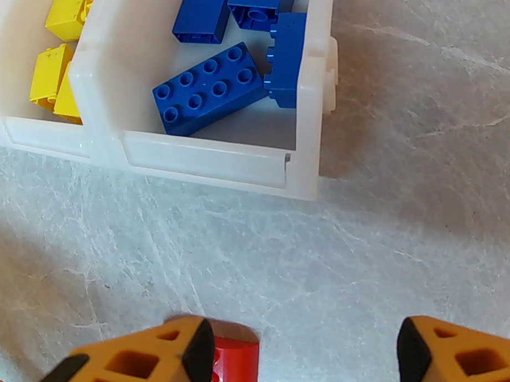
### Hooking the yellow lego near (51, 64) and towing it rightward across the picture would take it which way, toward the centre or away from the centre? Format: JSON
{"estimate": "toward the centre"}

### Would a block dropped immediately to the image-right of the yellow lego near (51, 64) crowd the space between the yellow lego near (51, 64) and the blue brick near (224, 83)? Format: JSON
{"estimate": "yes"}

